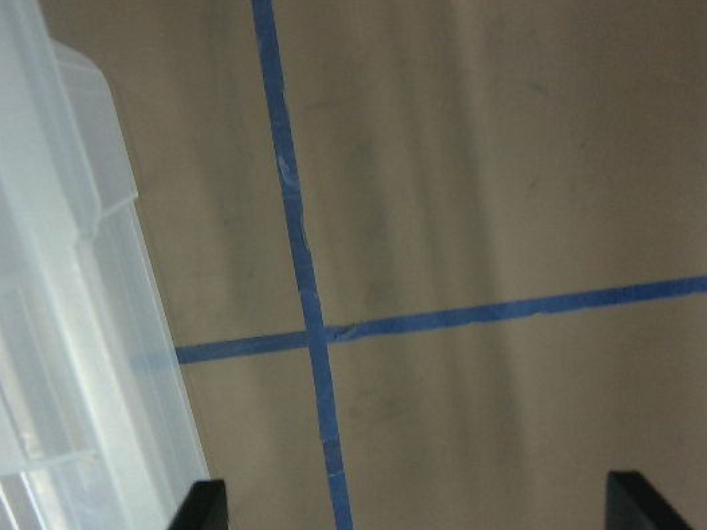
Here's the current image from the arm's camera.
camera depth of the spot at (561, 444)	35.9 cm
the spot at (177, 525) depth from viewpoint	12.4 cm
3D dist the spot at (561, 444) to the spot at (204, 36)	29.3 cm
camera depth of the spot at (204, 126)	31.0 cm
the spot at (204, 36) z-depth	30.0 cm
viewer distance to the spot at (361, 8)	29.8 cm
